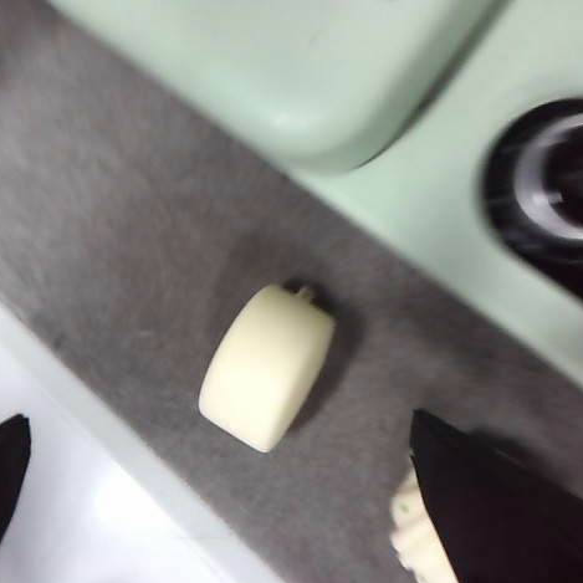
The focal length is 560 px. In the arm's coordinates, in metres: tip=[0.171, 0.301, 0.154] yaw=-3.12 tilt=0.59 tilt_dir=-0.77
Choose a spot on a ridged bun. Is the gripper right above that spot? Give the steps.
Ridged bun: pixel (422, 538)
Where the gripper would land: (348, 378)
Offset right in the image ≈ 0.030 m
Offset up in the image ≈ -0.058 m
Image right, in the arm's axes = (cos(yaw), sin(yaw)) = (cos(-3.12), sin(-3.12)) = (-1.000, -0.022)
Image up, in the arm's axes = (-sin(yaw), cos(yaw)) = (0.022, -1.000)
Move = offset right * image right + offset up * image up = 0.030 * (-1.000, -0.022) + (-0.058) * (0.022, -1.000) = (-0.031, 0.057) m
Goal = tip + move = (0.171, 0.301) + (-0.031, 0.057) = (0.140, 0.358) m
Length of the move = sqrt((-0.031)^2 + 0.057^2) = 0.065 m
Lined up (within 0.02 m)? 0.065 >= 0.02, so no
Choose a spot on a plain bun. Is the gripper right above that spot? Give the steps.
Plain bun: pixel (266, 367)
Where the gripper would land: (348, 378)
Offset right in the image ≈ -0.023 m
Offset up in the image ≈ 0.006 m
Image right, in the arm's axes = (cos(yaw), sin(yaw)) = (cos(-3.12), sin(-3.12)) = (-1.000, -0.022)
Image up, in the arm's axes = (-sin(yaw), cos(yaw)) = (0.022, -1.000)
Move = offset right * image right + offset up * image up = -0.023 * (-1.000, -0.022) + 0.006 * (0.022, -1.000) = (0.023, -0.005) m
Goal = tip + move = (0.171, 0.301) + (0.023, -0.005) = (0.194, 0.296) m
Length of the move = sqrt(0.023^2 + (-0.005)^2) = 0.024 m
Lined up (within 0.02 m)? 0.024 >= 0.02, so no
